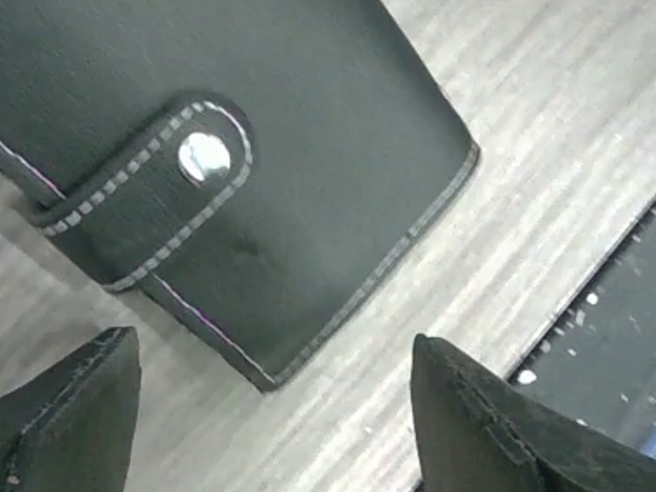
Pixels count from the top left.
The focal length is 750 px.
> How far is the spot at (328, 167) from where the picture was taken in inches? A rough figure will do.
about 6 inches
> How far is the spot at (225, 400) from where the picture was taken in inches? A rough figure will do.
about 7 inches
> How far is the spot at (103, 475) from where the picture was taken in inches? A rough figure will do.
about 5 inches
> How far is the spot at (406, 223) from where the picture was taken in inches? A rough figure will do.
about 7 inches
> How far is the spot at (300, 94) from where the picture was taken in inches? A rough figure will do.
about 6 inches
> How far is the spot at (488, 390) from where the picture was taken in inches? A rough figure will do.
about 4 inches
> What depth would a depth sensor at the camera report for the spot at (655, 402) in inches? A rough figure will do.
about 10 inches
> How far is the spot at (655, 402) away from the spot at (488, 390) in inches? A rough figure will do.
about 6 inches
